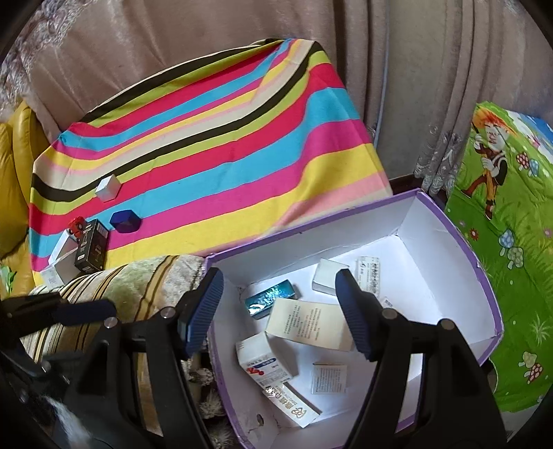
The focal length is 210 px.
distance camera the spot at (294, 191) Around 26.1cm.
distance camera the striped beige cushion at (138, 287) Around 16.8cm.
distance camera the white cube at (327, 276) Around 27.5cm.
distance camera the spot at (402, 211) Around 27.6cm.
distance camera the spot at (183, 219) Around 27.5cm.
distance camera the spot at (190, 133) Around 43.3cm.
